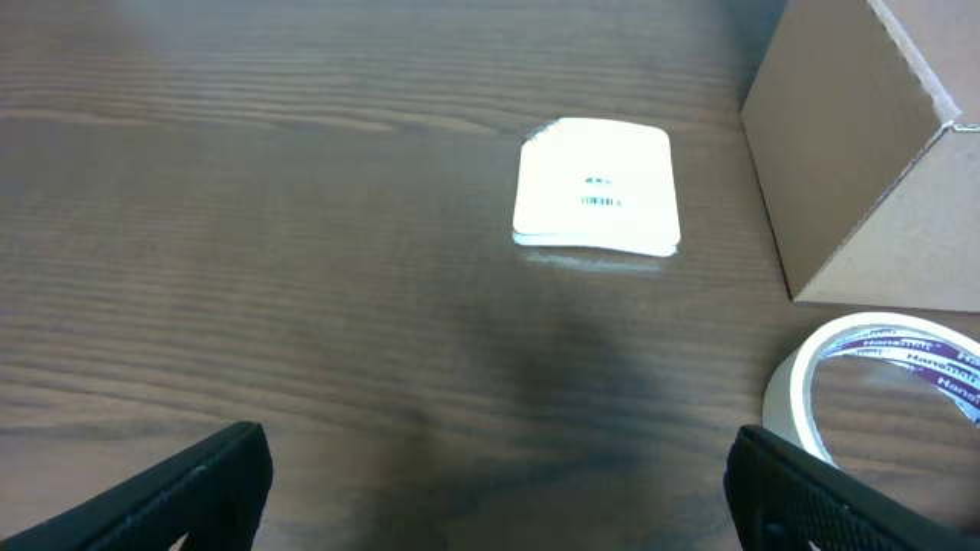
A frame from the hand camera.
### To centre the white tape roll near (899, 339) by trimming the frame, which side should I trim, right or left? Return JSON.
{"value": "left"}

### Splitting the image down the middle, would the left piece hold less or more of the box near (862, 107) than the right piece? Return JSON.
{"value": "less"}

